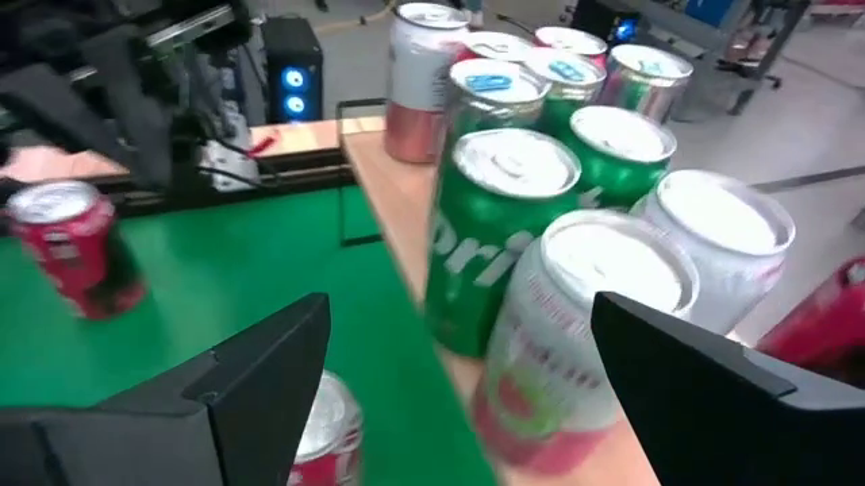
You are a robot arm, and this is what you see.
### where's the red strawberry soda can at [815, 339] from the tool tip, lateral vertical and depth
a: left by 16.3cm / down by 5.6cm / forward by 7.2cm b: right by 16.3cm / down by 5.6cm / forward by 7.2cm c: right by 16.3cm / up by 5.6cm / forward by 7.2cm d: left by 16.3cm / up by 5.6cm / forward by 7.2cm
b

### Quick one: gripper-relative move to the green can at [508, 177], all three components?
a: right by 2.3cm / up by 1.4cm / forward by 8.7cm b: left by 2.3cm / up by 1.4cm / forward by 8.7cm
a

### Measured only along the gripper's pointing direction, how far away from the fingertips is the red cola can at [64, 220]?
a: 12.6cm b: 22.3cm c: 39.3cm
b

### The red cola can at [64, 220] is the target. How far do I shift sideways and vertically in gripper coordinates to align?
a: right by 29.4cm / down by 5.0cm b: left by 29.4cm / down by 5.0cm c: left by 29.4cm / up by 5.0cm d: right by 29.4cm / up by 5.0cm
b

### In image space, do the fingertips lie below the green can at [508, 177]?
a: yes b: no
a

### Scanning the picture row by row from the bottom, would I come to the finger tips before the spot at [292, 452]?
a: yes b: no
b

